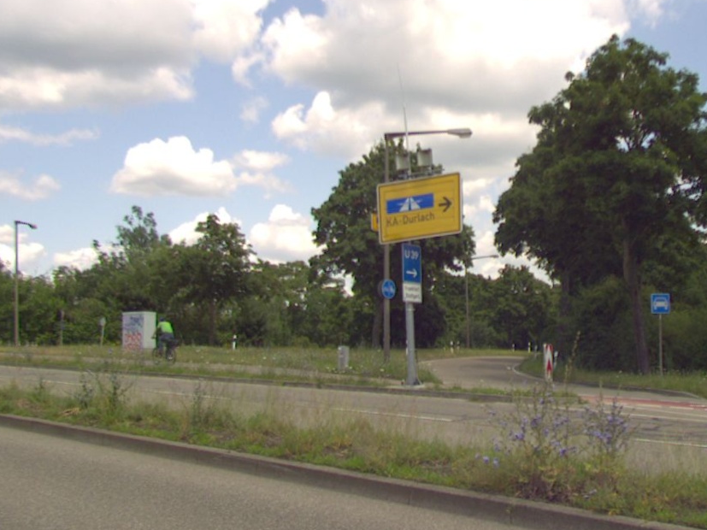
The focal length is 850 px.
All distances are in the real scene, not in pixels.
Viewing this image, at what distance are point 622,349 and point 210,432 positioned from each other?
26205mm

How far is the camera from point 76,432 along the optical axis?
1074cm

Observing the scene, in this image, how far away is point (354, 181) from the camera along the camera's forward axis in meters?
57.9

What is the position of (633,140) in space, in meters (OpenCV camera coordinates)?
(10.02, -4.35, 29.83)

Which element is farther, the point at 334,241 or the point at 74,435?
the point at 334,241

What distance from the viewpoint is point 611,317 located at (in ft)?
120

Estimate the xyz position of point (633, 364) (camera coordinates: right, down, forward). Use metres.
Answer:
(10.78, 3.72, 31.76)

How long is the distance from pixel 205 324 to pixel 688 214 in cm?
4924

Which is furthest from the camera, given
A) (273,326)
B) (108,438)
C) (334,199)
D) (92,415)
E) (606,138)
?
(273,326)

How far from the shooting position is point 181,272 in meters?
63.0

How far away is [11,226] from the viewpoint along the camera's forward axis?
54.4m

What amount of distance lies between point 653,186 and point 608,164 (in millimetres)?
1634

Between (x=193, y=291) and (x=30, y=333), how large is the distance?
13.0m

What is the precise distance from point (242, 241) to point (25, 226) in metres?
15.7

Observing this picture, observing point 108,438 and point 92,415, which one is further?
point 92,415

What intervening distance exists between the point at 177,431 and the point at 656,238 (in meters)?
24.9

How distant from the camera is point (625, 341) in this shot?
3412 centimetres

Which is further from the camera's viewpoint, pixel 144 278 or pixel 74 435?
pixel 144 278

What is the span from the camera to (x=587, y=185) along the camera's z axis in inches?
1048

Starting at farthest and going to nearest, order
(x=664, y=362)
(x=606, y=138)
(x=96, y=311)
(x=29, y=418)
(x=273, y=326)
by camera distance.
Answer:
(x=273, y=326), (x=96, y=311), (x=664, y=362), (x=606, y=138), (x=29, y=418)

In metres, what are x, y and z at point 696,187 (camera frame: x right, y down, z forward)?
(11.50, -2.54, 27.64)

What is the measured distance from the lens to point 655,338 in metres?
32.2

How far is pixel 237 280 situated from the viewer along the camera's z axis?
214ft
